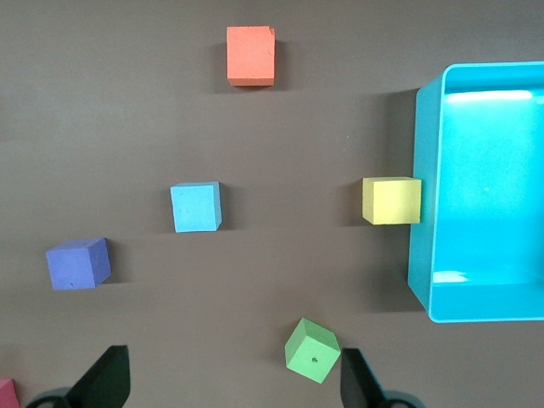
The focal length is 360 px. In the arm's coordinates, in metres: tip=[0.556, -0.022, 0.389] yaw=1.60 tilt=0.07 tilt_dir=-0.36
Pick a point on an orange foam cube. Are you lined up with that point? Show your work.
Orange foam cube: pixel (251, 44)
Spot straight below the gripper: (259, 218)
Gap right in the picture ≈ -0.004 m
Gap up in the picture ≈ 0.230 m
Picture right, in the arm's axes = (cos(yaw), sin(yaw)) = (cos(1.60), sin(1.60)) = (-0.029, 1.000)
Picture up, in the arm's axes = (-sin(yaw), cos(yaw)) = (-1.000, -0.029)
Move = gap right × picture right + gap up × picture up = -0.004 × (-0.029, 1.000) + 0.230 × (-1.000, -0.029) = (-0.230, -0.011) m
Goal = tip + move = (0.556, -0.022) + (-0.230, -0.011) = (0.326, -0.033) m
Length of the move = √((-0.230)² + (-0.011)²) = 0.230 m
Lined up (within 0.02 m)? 0.230 ≥ 0.02, so no
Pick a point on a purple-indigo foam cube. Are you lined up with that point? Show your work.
Purple-indigo foam cube: pixel (78, 263)
Spot straight below the gripper: (259, 218)
Gap right in the picture ≈ -0.252 m
Gap up in the picture ≈ -0.051 m
Picture right, in the arm's axes = (cos(yaw), sin(yaw)) = (cos(1.60), sin(1.60)) = (-0.029, 1.000)
Picture up, in the arm's axes = (-sin(yaw), cos(yaw)) = (-1.000, -0.029)
Move = gap right × picture right + gap up × picture up = -0.252 × (-0.029, 1.000) + (-0.051) × (-1.000, -0.029) = (0.058, -0.251) m
Goal = tip + move = (0.556, -0.022) + (0.058, -0.251) = (0.614, -0.273) m
Length of the move = √(0.058² + (-0.251)²) = 0.258 m
Lined up (within 0.02 m)? 0.258 ≥ 0.02, so no
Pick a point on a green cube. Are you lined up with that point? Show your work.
Green cube: pixel (312, 351)
Spot straight below the gripper: (259, 218)
Gap right in the picture ≈ 0.078 m
Gap up in the picture ≈ -0.188 m
Picture right, in the arm's axes = (cos(yaw), sin(yaw)) = (cos(1.60), sin(1.60)) = (-0.029, 1.000)
Picture up, in the arm's axes = (-sin(yaw), cos(yaw)) = (-1.000, -0.029)
Move = gap right × picture right + gap up × picture up = 0.078 × (-0.029, 1.000) + (-0.188) × (-1.000, -0.029) = (0.186, 0.083) m
Goal = tip + move = (0.556, -0.022) + (0.186, 0.083) = (0.742, 0.061) m
Length of the move = √(0.186² + 0.083²) = 0.204 m
Lined up (within 0.02 m)? 0.204 ≥ 0.02, so no
